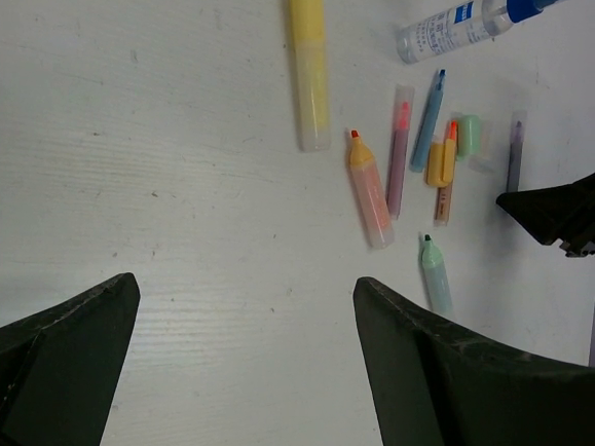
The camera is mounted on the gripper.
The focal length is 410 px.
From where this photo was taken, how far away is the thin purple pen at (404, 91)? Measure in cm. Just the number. 36
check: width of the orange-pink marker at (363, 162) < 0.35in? no
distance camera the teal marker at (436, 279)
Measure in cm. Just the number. 39
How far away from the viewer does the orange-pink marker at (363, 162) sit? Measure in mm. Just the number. 326
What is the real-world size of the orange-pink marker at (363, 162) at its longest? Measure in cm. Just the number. 10
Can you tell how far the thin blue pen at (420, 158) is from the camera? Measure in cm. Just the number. 37
